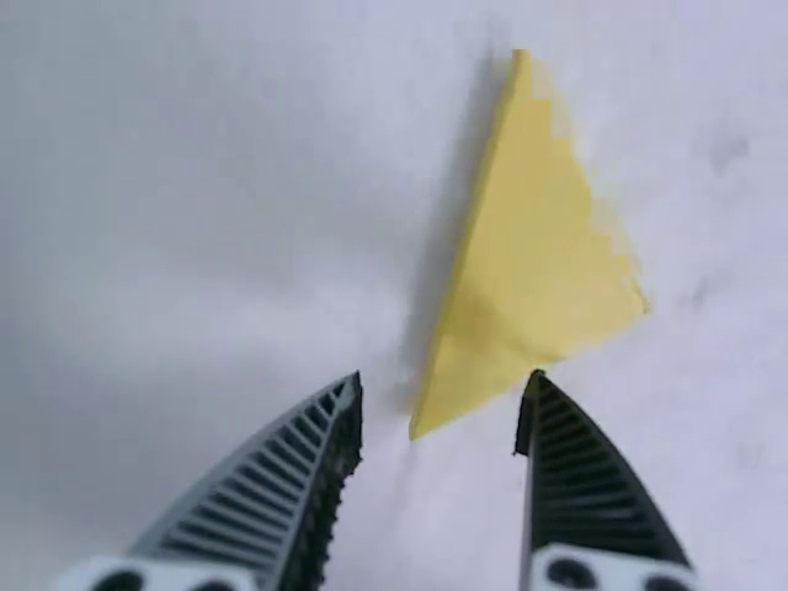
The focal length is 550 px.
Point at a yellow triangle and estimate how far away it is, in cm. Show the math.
Position in the image: (543, 286)
Endpoints: (463, 243), (639, 293)
Span in pixels = √((639 − 463)² + (293 − 243)²) = 183 px
Real span ≈ 4.8 cm
Distance = focal length × real span ÷ span in pixels = 550 × 4.8 ÷ 183 = 14.4 cm
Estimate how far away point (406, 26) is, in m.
0.127
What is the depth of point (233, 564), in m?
0.078
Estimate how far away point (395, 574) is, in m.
0.180
